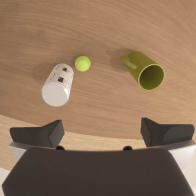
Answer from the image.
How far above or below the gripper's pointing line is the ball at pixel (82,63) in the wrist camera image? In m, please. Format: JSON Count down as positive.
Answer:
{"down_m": -0.050}
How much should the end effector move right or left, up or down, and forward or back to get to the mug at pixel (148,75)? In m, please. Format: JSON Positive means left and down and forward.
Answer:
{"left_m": -0.123, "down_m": -0.017, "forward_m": 0.249}
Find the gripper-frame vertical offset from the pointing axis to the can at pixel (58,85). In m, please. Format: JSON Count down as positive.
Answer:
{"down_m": -0.010}
